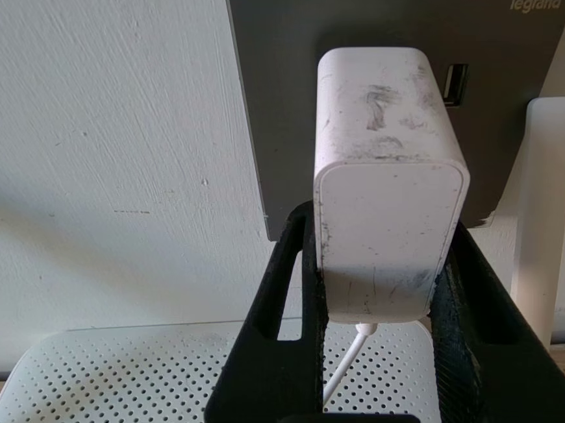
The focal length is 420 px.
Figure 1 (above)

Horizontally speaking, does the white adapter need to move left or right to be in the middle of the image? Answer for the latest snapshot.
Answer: Left.
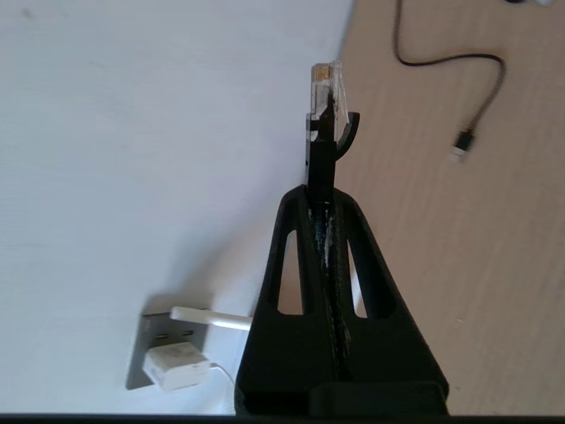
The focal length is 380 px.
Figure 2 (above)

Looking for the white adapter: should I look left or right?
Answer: Left.
